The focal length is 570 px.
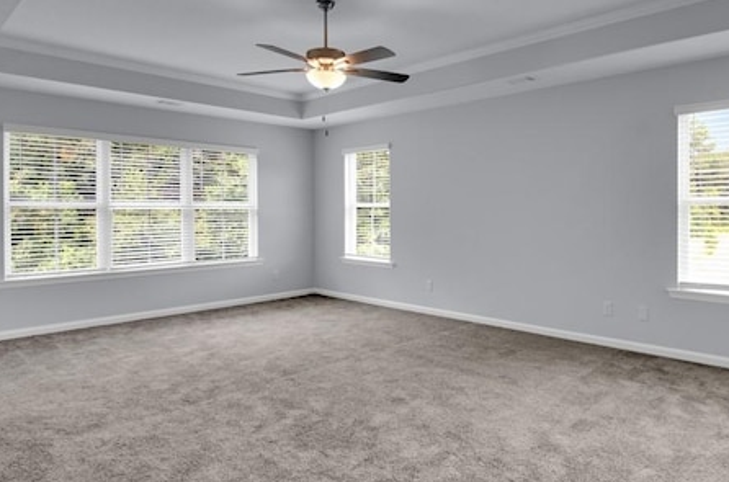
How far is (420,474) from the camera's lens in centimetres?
263

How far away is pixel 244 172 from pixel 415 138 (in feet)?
7.61

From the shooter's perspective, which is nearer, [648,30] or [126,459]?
[126,459]

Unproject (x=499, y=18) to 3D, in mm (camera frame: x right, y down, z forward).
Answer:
(1043, -1709, 4348)

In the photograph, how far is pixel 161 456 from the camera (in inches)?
116

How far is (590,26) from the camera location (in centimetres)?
437

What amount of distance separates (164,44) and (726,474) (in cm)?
513

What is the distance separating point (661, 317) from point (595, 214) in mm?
1062

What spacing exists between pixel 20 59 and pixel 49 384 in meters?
2.83

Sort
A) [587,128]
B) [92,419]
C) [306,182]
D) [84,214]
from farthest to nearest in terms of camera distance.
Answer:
1. [306,182]
2. [84,214]
3. [587,128]
4. [92,419]

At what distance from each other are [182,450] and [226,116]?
4.90 meters

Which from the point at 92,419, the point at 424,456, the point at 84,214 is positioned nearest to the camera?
the point at 424,456

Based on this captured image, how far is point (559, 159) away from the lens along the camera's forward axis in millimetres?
5324

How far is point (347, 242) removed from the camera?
306 inches

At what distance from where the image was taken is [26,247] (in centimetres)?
583

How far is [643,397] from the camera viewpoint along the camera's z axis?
361cm

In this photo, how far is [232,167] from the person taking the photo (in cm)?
740

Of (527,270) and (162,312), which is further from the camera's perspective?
(162,312)

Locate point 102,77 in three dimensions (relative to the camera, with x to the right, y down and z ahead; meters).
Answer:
(-2.46, -1.54, 5.62)

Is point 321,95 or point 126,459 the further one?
point 321,95

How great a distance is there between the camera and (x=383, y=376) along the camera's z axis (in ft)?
13.8

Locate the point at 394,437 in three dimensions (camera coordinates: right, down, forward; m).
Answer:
(0.17, 1.07, 3.09)

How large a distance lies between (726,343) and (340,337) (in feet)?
10.9
